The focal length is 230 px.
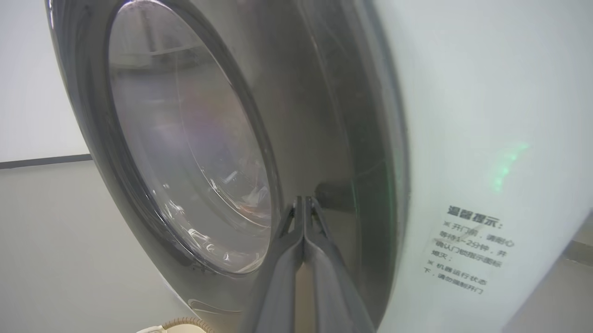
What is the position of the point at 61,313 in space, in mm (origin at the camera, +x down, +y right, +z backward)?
(374, -585, -525)

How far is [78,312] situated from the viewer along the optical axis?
0.533m

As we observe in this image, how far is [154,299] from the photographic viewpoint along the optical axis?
0.571 meters

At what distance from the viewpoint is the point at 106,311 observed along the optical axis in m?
0.538

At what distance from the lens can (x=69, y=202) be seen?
0.987m

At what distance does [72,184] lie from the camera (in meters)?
1.104

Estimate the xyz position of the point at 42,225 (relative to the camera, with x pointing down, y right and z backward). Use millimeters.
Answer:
(239, -990, -833)

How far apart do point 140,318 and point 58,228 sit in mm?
619

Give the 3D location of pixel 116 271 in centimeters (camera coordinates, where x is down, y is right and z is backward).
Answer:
(31.7, -53.2, -65.1)

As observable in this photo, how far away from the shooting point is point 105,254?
2.331 feet

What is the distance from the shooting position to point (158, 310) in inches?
21.57

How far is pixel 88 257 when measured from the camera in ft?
2.291

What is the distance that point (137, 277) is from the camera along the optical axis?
0.632m

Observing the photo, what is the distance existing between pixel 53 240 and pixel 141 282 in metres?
0.463
